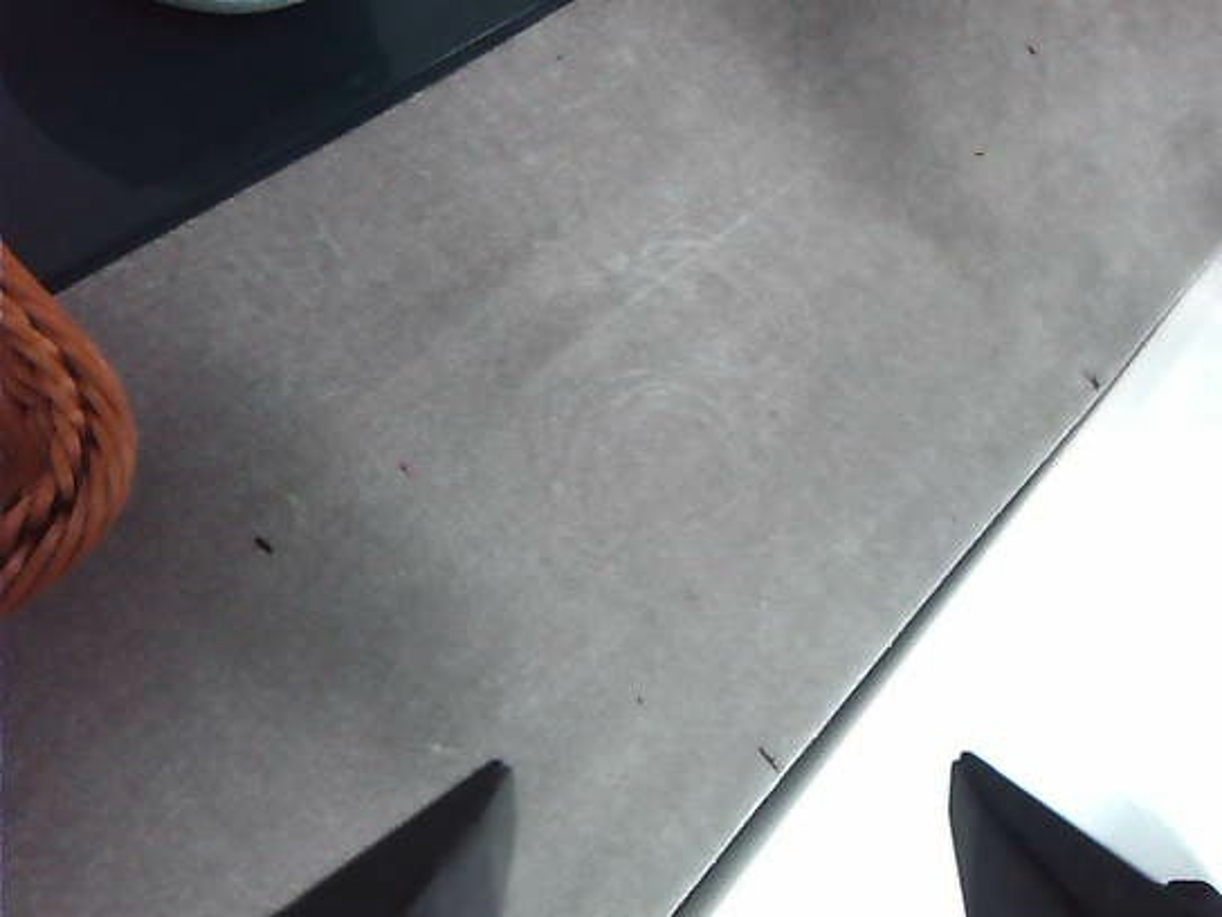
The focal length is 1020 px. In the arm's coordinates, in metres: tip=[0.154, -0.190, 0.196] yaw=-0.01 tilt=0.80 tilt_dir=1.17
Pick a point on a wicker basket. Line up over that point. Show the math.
Wicker basket: pixel (68, 425)
Spot straight below the gripper: (502, 868)
Error right in the picture: about -0.105 m
Error up in the picture: about 0.080 m
Picture right, in the arm's axes = (cos(yaw), sin(yaw)) = (cos(-0.01), sin(-0.01)) = (1.000, -0.010)
Picture up, in the arm's axes = (-sin(yaw), cos(yaw)) = (0.010, 1.000)
Move = error right * picture right + error up * picture up = -0.105 * (1.000, -0.010) + 0.080 * (0.010, 1.000) = (-0.104, 0.081) m
New position = tip + move = (0.154, -0.190) + (-0.104, 0.081) = (0.050, -0.109) m
Length of the move = sqrt((-0.104)^2 + 0.081^2) = 0.132 m
Lined up before the move (within 0.02 m)? 0.132 >= 0.02, so no
